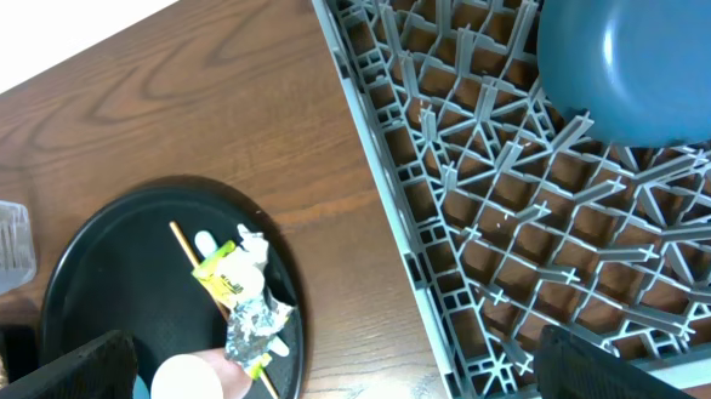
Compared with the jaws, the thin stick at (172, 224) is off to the left.
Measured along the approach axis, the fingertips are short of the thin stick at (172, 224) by thirty-six centimetres.
